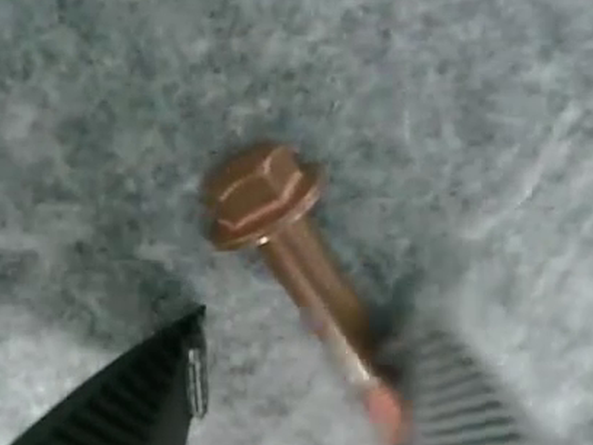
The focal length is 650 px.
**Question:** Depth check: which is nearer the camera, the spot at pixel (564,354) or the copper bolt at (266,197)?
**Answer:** The copper bolt at (266,197)

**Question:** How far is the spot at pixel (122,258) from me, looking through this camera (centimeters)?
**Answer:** About 10.7 cm

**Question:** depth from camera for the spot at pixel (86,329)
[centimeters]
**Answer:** About 10.8 cm

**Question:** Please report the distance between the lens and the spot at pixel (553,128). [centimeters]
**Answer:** About 12.2 cm

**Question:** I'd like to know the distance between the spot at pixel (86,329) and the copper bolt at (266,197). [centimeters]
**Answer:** About 3.8 cm

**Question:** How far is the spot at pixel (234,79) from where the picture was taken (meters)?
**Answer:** About 0.106 m

